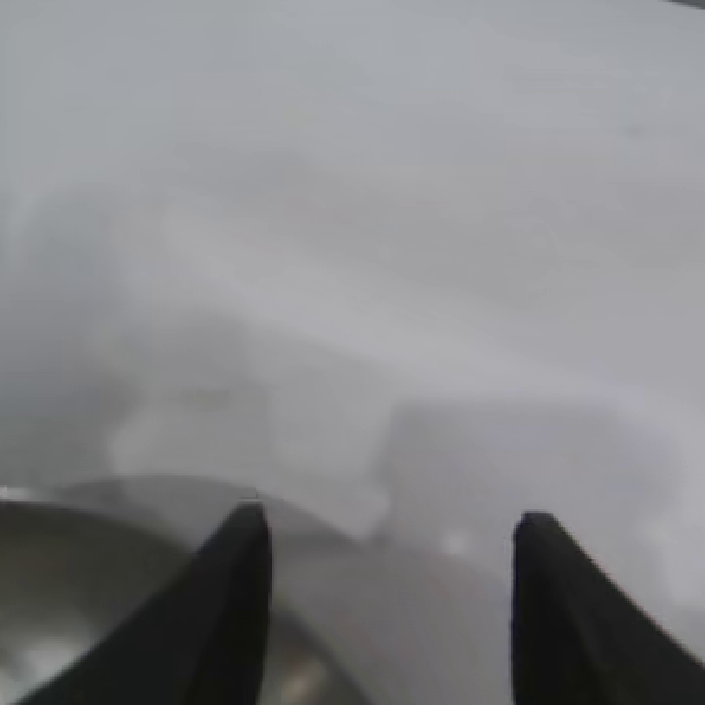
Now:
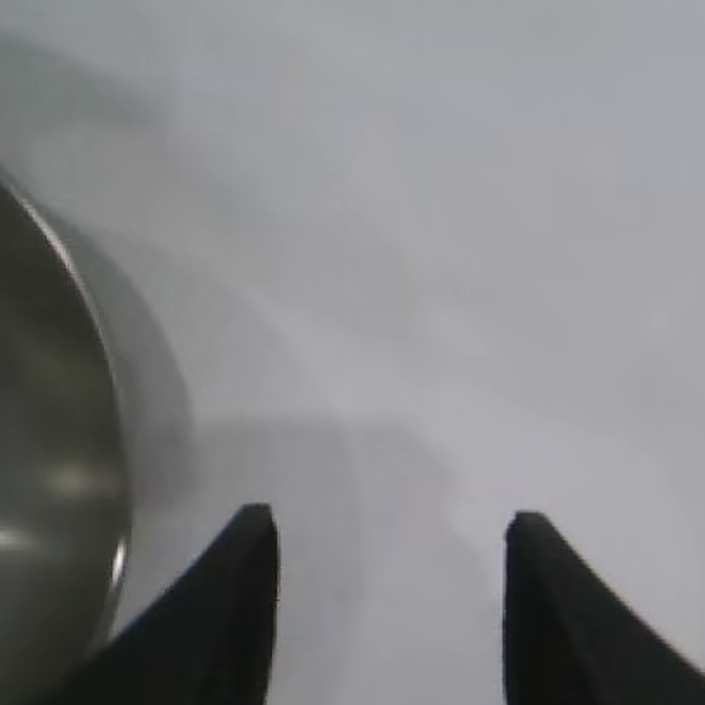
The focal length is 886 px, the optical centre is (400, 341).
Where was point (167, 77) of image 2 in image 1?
[252, 464]
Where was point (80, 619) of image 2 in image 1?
out of view
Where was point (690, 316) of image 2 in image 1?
out of view
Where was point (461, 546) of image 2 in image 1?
out of view
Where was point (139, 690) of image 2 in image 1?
on the gripper
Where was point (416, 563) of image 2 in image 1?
out of view
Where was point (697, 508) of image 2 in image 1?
out of view
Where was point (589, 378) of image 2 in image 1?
out of view
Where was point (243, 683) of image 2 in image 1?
on the gripper
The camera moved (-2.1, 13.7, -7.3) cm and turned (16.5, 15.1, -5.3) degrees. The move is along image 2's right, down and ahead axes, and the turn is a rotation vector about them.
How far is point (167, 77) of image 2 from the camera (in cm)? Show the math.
Same point in image 1: (252, 464)
Lens distortion: small
Corrected for the turn = (252, 464) rotated by (-16.5, -15.1, 5.3) degrees = (-60, 740)
Parallax in y = 740 - 77 = 663 px
Pixels from centre = 740 - 341 = 399 px
Depth = (focal length × move down - pixels from centre × move ahead) / parallax = (886 × 13.7 - 399 × (-7.3)) / 663 = (12138.2 - (-2912.7)) / 663 = 15050.9 / 663 = 22.7 cm
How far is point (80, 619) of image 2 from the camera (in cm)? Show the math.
Same point in image 1: out of view, so can't triangulate
Depth by eye ≈ 18.4 cm
